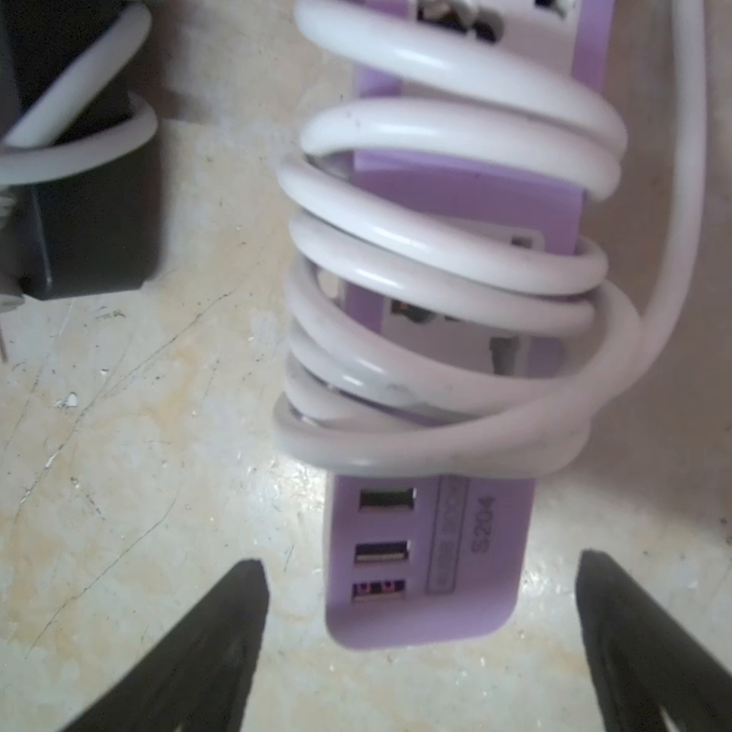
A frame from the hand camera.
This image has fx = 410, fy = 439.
Q: If the arms must not cross, with one working from the image's left and the other from its right, which object goes to the right arm, the black power strip @ (78,242) or the purple power strip @ (448,596)?
A: The purple power strip.
Q: If a tool sweeps the purple power strip @ (448,596) rightward in the camera image, does the purple power strip @ (448,596) get closer to the black power strip @ (78,242)?
A: No.
